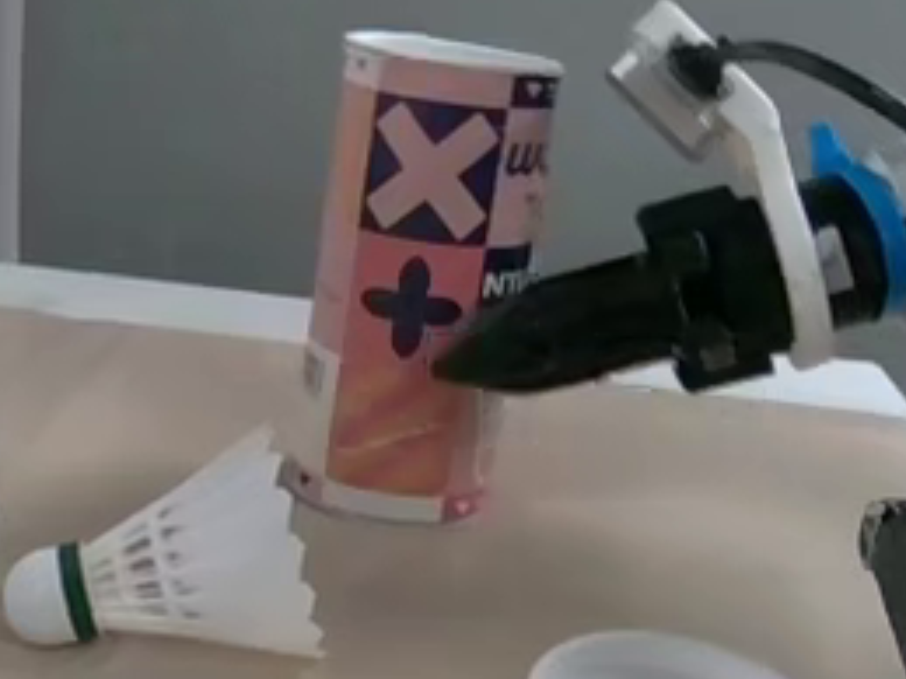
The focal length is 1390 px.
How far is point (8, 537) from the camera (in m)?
0.40
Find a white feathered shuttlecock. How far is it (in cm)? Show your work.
Position in the image: (201, 565)
Edge pixels: (4, 609), (298, 541)
Span in pixels = sqrt((298 - 4)^2 + (609 - 541)^2) = 302 px
Physical span: about 7.6 cm
Distance = focal length * physical span / span in pixels = 1390 * 7.6 / 302 = 35.0 cm
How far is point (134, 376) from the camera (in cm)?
55.3
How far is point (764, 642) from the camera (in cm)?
38.5
